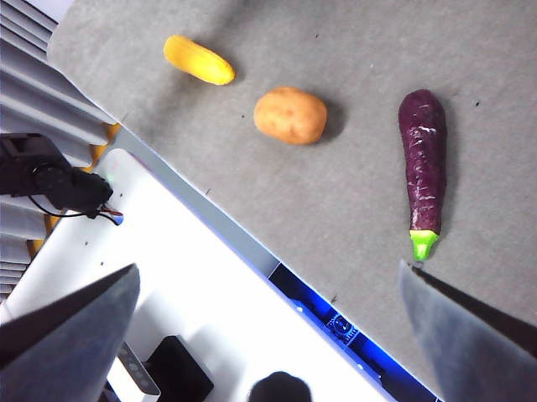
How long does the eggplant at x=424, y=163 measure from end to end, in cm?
15.3 centimeters.
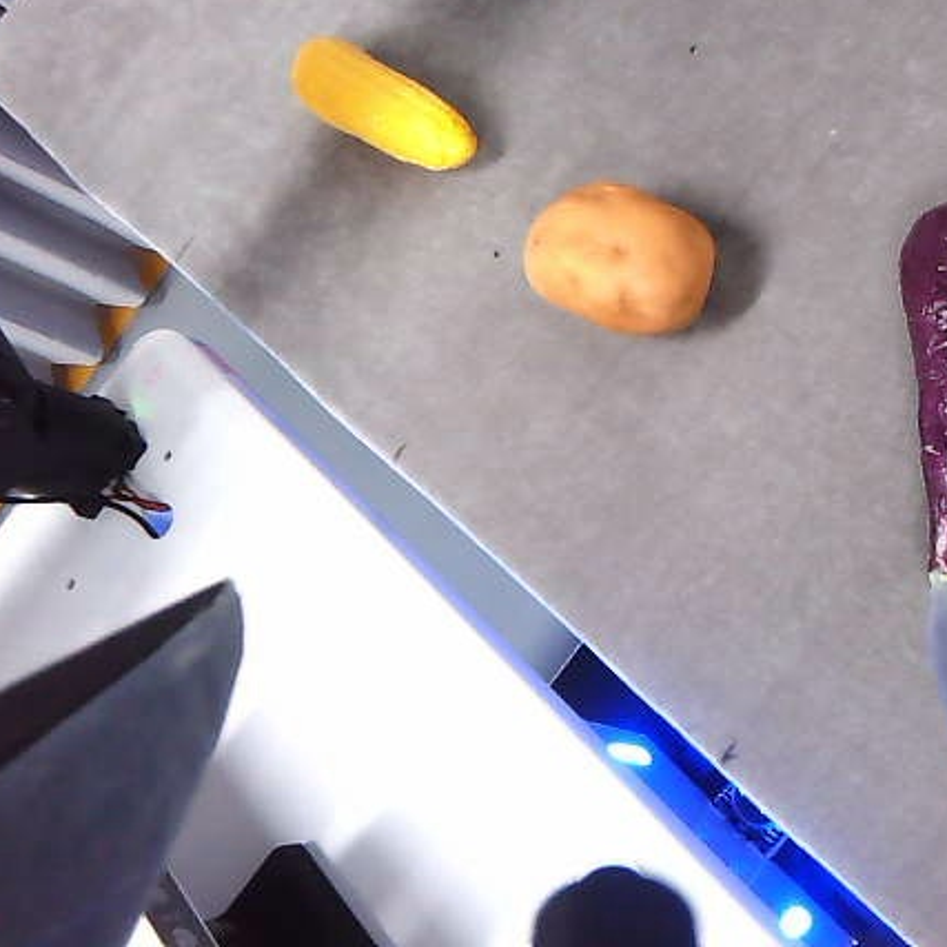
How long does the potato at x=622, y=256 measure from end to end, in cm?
8.6 centimeters.
